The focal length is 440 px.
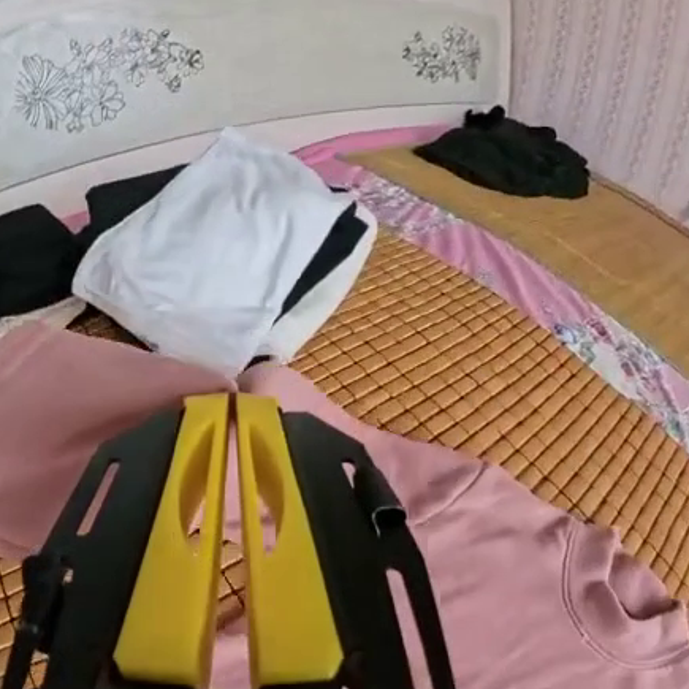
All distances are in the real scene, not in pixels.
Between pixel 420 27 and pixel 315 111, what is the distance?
49.8 centimetres

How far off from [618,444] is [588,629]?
286 mm

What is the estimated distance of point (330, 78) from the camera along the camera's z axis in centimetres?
117.4

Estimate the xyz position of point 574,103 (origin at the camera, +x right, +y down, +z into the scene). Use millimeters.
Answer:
(903, -895, 1475)

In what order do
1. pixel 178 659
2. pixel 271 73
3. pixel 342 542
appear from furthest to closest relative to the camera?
pixel 271 73, pixel 342 542, pixel 178 659

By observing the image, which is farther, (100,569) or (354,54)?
(354,54)

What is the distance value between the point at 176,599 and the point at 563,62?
1956mm

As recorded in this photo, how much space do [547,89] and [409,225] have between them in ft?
3.705

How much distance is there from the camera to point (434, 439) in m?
0.556

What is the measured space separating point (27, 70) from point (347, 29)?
2.821ft

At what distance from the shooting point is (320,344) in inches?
25.62

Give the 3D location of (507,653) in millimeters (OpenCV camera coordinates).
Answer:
(183, 295, 372)

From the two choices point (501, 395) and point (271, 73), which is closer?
point (501, 395)

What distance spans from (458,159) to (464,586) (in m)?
1.170

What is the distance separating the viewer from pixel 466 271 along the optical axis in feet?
2.827

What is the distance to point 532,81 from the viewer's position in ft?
5.099

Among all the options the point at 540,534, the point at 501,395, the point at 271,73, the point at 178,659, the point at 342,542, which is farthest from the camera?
the point at 271,73

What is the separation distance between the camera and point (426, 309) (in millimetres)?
749

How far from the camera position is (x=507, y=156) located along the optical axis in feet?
4.245

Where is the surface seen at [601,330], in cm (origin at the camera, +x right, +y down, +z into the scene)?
(49.0, -3.7, 79.3)

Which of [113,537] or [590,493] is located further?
[590,493]

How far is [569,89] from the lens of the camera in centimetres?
146.0

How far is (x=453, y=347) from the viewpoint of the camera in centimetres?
68.8
